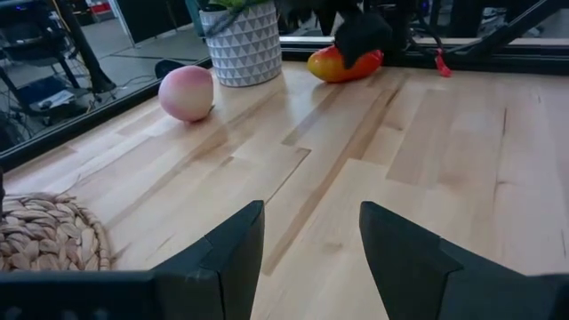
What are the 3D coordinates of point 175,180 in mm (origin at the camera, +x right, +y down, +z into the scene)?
(-123, 19, 317)

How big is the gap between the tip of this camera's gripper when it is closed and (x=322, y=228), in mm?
132

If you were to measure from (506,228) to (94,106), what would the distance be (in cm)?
343.3

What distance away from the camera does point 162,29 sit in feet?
16.39

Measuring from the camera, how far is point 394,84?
0.44 metres

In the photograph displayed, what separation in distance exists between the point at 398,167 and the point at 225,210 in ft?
0.57

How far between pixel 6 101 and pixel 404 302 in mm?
3728

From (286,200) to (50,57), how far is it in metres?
3.66

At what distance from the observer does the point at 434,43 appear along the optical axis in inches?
19.90

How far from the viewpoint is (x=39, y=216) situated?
27.2 cm

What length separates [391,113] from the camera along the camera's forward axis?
37.2 cm

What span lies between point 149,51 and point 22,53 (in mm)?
1852

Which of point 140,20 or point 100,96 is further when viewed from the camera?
point 140,20

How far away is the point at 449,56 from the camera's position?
1.483ft

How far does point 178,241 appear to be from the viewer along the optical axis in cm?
24.5

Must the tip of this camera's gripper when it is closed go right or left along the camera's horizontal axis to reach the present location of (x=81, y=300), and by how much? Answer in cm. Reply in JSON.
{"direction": "left", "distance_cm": 3.6}

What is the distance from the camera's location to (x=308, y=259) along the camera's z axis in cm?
21.4

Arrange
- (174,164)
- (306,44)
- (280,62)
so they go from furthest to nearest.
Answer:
(306,44) → (280,62) → (174,164)

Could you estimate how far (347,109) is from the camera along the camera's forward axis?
0.40m

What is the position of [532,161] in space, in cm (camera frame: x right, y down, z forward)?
(23.0, -0.1, 26.6)

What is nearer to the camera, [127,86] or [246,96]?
[246,96]

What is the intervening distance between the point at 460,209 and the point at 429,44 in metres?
0.38

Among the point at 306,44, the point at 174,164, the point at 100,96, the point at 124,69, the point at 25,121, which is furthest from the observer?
the point at 124,69

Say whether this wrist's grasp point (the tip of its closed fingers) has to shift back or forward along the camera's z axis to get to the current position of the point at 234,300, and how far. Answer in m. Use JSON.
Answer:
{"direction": "back", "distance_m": 0.041}

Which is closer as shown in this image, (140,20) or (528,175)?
(528,175)

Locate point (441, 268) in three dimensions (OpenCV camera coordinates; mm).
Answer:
(32, 22, 60)

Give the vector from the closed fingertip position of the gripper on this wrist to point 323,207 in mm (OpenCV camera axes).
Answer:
(22, 21, 145)
